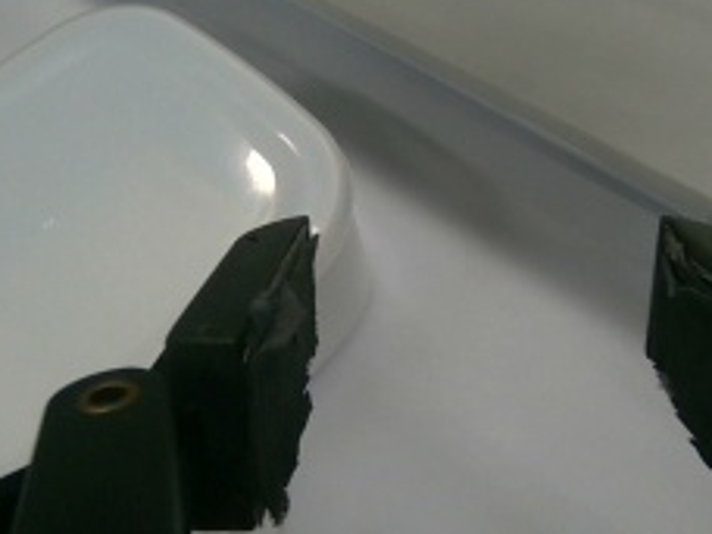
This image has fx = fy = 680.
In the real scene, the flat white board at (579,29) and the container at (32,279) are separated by 18.4 cm, point to point.
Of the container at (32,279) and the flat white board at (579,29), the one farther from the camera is the flat white board.
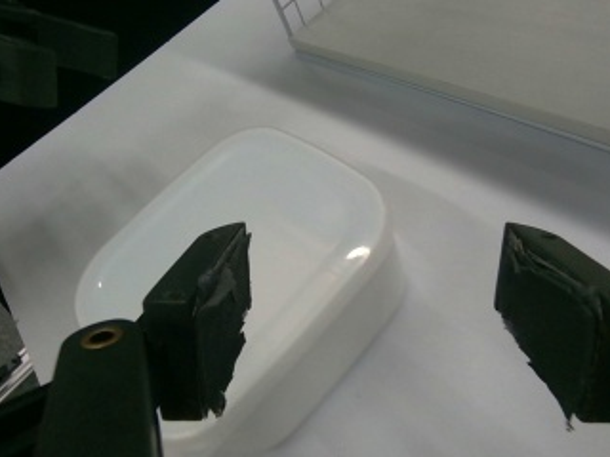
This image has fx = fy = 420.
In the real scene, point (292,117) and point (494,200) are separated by 16.2 cm, point to point.
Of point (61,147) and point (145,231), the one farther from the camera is point (61,147).
